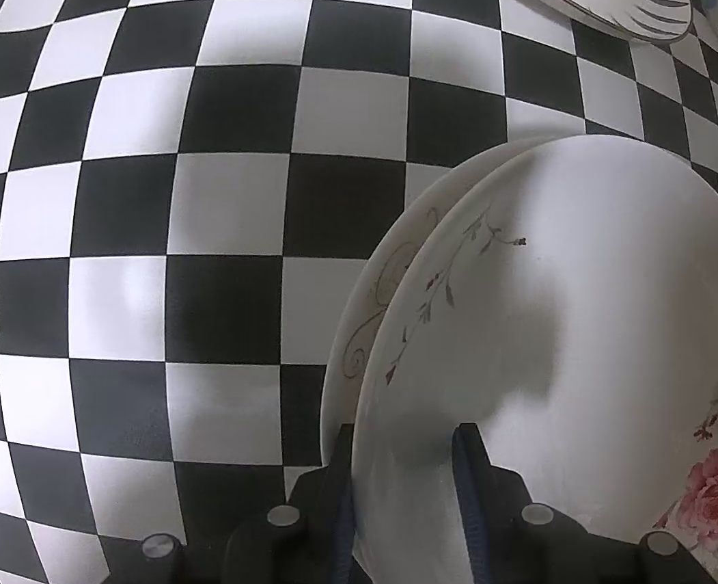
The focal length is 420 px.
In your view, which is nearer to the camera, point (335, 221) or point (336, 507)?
point (336, 507)

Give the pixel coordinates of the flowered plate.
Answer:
(560, 354)

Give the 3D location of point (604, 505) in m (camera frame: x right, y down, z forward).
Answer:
(0.105, 0.092, 0.141)

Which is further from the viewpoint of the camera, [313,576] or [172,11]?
[172,11]

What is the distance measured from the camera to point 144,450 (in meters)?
0.138

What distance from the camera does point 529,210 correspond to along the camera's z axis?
0.134 metres

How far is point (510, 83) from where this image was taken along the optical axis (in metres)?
0.168

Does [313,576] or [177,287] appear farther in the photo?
[177,287]

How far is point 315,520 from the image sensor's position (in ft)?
0.250

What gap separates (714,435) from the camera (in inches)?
5.33

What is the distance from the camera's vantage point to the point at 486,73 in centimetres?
16.6

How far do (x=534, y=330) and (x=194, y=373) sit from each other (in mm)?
126

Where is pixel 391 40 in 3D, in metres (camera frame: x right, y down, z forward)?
(0.011, -0.110, 0.159)

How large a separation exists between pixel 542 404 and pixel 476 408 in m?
0.032

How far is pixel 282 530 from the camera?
2.79 inches

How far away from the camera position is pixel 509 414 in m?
0.141

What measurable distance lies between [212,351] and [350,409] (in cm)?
5.9

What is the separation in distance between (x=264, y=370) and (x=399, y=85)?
0.409 ft
